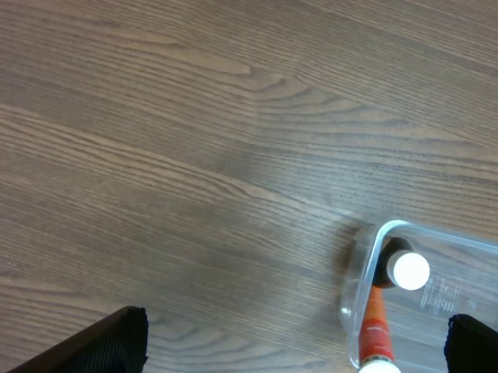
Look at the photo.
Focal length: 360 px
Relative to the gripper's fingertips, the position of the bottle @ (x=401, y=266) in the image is higher.
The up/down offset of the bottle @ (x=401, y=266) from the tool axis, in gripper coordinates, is 10 centimetres down.
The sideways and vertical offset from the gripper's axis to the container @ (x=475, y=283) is 20 centimetres to the right and 19 centimetres down.
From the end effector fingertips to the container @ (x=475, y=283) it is 38 centimetres.
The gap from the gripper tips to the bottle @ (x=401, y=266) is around 21 centimetres.
